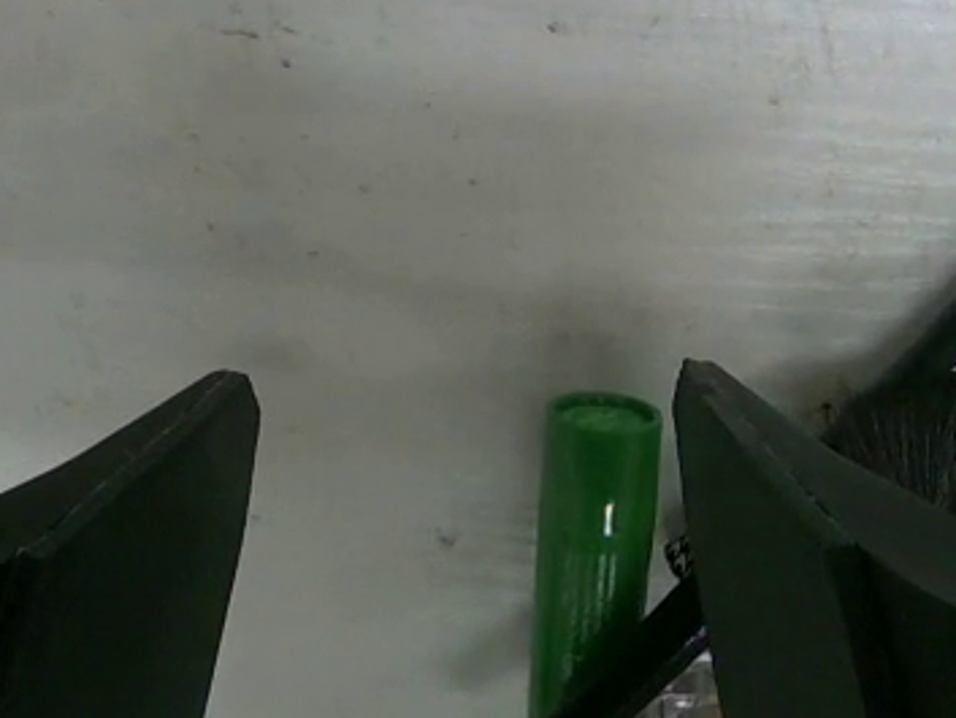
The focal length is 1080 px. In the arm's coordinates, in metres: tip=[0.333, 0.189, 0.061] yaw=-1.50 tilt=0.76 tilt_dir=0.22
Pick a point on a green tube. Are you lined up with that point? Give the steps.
Green tube: at (599, 440)
Where the gripper would land if lowered vertically: (499, 340)
Gap right in the picture: about 0.017 m
Gap up in the picture: about -0.012 m
Picture right, in the arm's axes = (cos(yaw), sin(yaw)) = (cos(-1.50), sin(-1.50)) = (0.071, -0.997)
Picture up, in the arm's axes = (-sin(yaw), cos(yaw)) = (0.997, 0.071)
Move = gap right * picture right + gap up * picture up = 0.017 * (0.071, -0.997) + (-0.012) * (0.997, 0.071) = (-0.011, -0.018) m
New position = tip + move = (0.333, 0.189) + (-0.011, -0.018) = (0.322, 0.171) m
Length of the move = sqrt((-0.011)^2 + (-0.018)^2) = 0.021 m
Lined up (within 0.02 m)? 0.021 >= 0.02, so no
